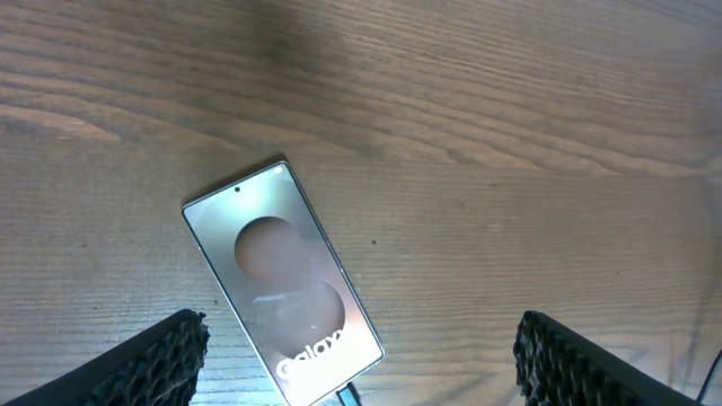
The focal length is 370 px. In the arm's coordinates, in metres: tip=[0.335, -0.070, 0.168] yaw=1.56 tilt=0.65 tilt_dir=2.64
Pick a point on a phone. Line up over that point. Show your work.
Phone: pixel (260, 235)
Where the gripper would land: (278, 275)
Offset right in the picture ~ -0.013 m
Offset up in the picture ~ 0.029 m
Picture right, in the arm's axes = (cos(yaw), sin(yaw)) = (cos(1.56), sin(1.56)) = (0.011, 1.000)
Picture up, in the arm's axes = (-sin(yaw), cos(yaw)) = (-1.000, 0.011)
Move = offset right * picture right + offset up * picture up = -0.013 * (0.011, 1.000) + 0.029 * (-1.000, 0.011) = (-0.029, -0.013) m
Target = tip + move = (0.335, -0.070) + (-0.029, -0.013) = (0.306, -0.083) m
Distance to move = sqrt((-0.029)**2 + (-0.013)**2) = 0.032 m
Lined up to begin with (within 0.02 m)? 0.032 >= 0.02, so no
